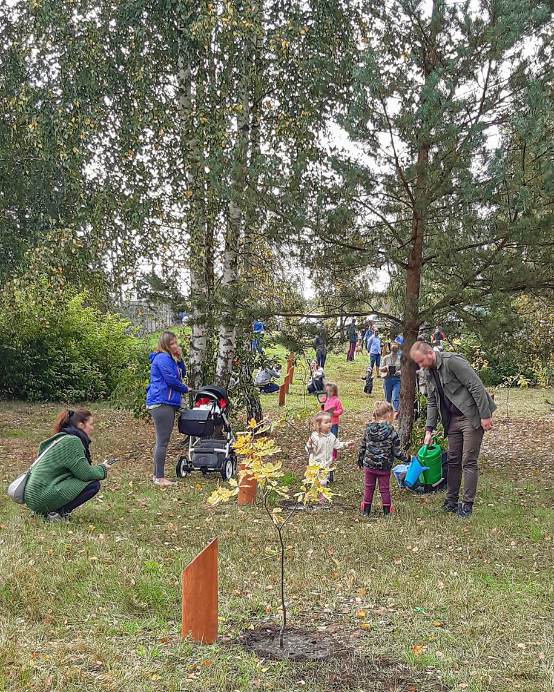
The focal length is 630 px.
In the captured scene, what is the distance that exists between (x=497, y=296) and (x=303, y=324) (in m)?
2.35

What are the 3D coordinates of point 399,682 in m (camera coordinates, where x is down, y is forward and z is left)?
(1.72, 3.21, -0.62)

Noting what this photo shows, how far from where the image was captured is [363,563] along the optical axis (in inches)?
193

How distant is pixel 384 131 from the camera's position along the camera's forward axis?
6785 mm

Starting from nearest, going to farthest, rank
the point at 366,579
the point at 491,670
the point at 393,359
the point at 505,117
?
the point at 491,670, the point at 366,579, the point at 505,117, the point at 393,359

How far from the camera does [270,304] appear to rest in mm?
7812

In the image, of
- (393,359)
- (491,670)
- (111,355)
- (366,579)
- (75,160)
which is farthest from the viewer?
(111,355)

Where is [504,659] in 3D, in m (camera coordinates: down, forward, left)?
(1.70, 3.41, -1.23)

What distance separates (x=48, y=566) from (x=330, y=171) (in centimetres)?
492

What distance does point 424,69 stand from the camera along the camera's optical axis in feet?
23.5

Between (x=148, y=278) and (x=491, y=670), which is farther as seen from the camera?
(x=148, y=278)

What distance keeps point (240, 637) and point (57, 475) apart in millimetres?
2517

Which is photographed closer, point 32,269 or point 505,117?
point 505,117

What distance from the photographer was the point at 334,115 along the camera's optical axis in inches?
283

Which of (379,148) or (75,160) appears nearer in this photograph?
(379,148)

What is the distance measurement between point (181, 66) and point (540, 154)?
512cm

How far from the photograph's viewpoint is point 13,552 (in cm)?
468

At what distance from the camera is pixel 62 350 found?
50.1ft

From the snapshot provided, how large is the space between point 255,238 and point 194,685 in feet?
20.7

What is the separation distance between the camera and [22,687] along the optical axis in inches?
119

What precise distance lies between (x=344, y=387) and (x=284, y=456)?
979cm

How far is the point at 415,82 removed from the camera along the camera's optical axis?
671 centimetres

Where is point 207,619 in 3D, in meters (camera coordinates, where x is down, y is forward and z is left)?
(1.52, 3.49, 0.38)
